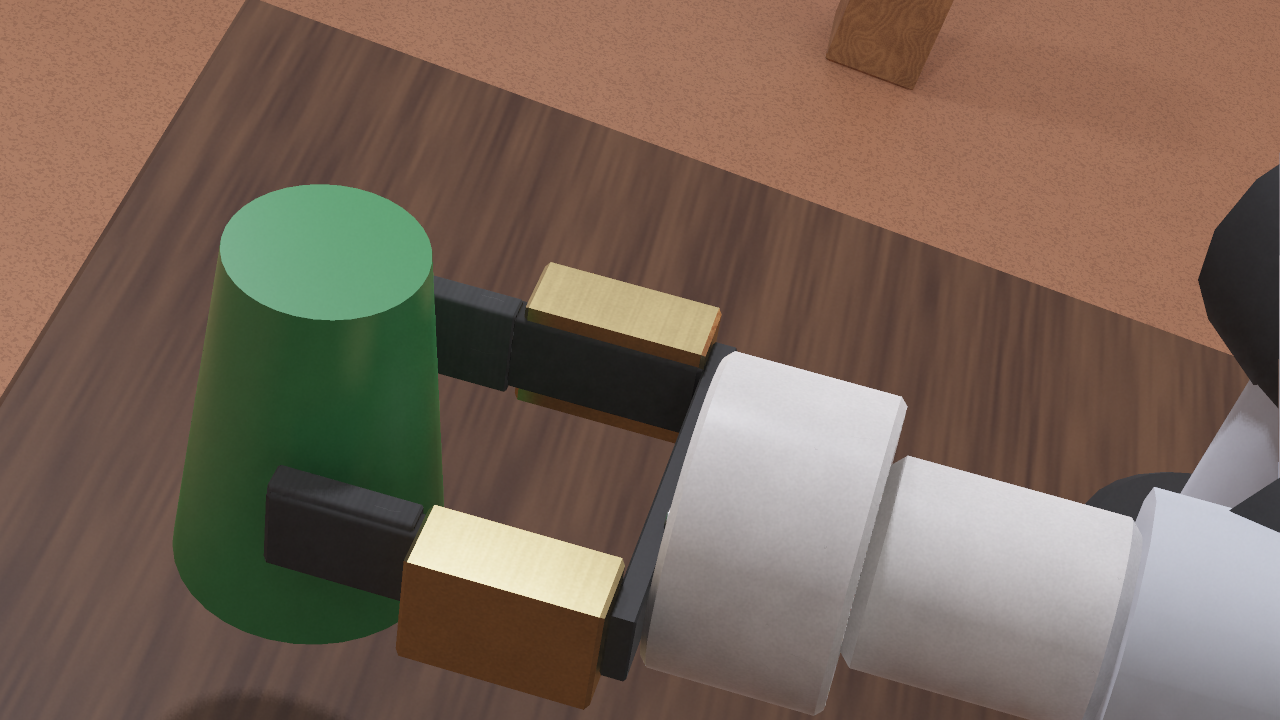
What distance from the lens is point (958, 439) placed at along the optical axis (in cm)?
83.0

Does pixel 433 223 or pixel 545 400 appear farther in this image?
pixel 433 223

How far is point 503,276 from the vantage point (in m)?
0.821

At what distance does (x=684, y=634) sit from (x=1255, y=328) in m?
0.231

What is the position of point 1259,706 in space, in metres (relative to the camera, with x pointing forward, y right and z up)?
(0.525, 0.129, -0.072)

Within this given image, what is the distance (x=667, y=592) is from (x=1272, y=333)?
0.231 meters

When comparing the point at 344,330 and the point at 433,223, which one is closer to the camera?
the point at 344,330

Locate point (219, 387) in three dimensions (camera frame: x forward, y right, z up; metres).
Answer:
(0.556, -0.093, -0.006)

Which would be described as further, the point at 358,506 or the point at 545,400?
the point at 545,400

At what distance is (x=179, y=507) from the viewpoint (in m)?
0.595

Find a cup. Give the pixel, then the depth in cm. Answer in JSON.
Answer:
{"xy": [308, 398], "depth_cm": 54.5}

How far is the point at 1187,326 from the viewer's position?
2068 millimetres

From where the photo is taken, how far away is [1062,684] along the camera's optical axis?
1.772ft

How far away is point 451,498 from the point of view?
0.735 metres

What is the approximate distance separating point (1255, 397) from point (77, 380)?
0.335 meters

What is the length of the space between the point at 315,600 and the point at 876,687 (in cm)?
21.1

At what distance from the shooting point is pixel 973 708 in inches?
28.95

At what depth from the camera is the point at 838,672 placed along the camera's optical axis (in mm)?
729
